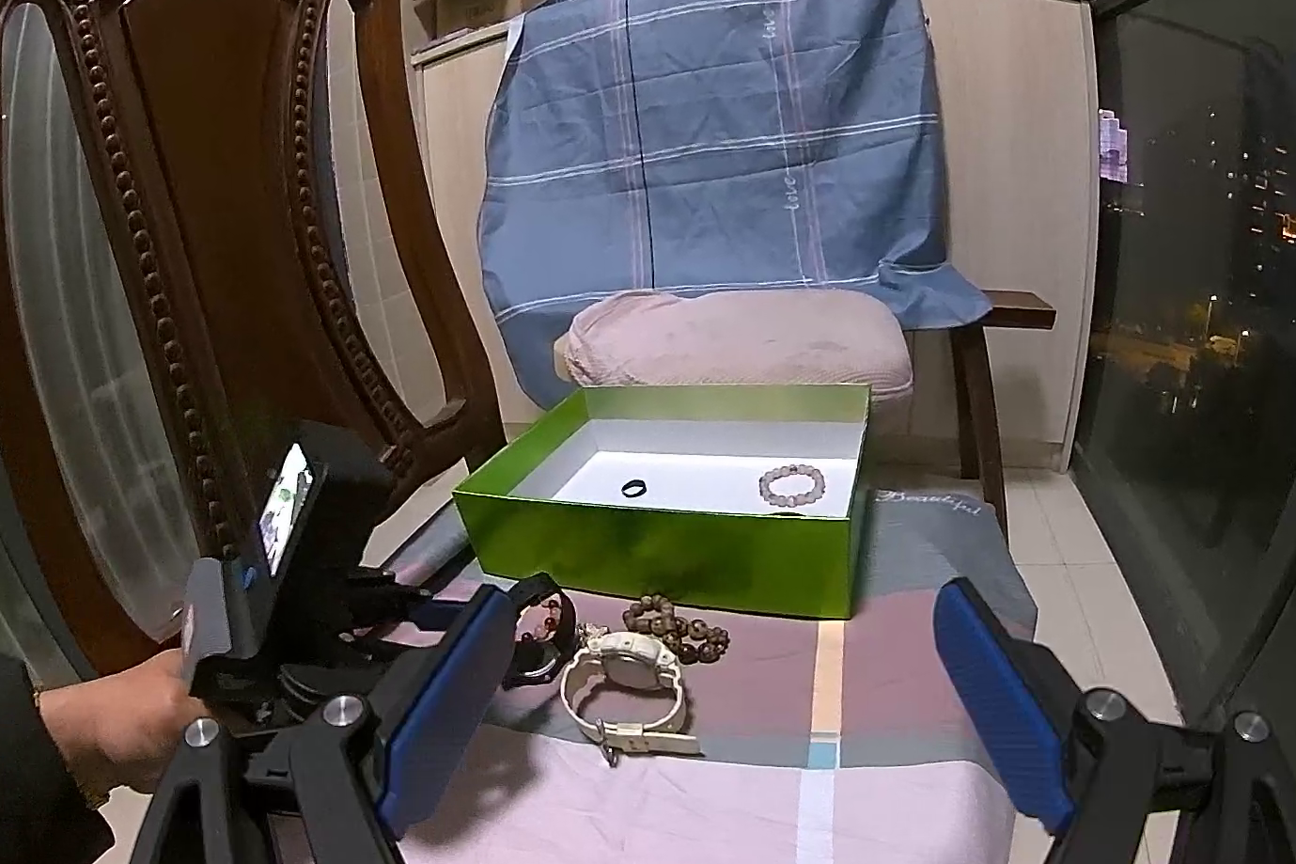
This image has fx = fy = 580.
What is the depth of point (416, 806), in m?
0.063
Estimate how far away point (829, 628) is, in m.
0.323
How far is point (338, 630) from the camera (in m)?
0.172
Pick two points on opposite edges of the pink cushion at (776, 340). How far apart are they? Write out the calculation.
Physical size ≈ 37.9 cm
Opposite edges: (568, 330), (908, 347)
Size in the image = √((908 − 568)² + (347 − 330)²) = 340 px
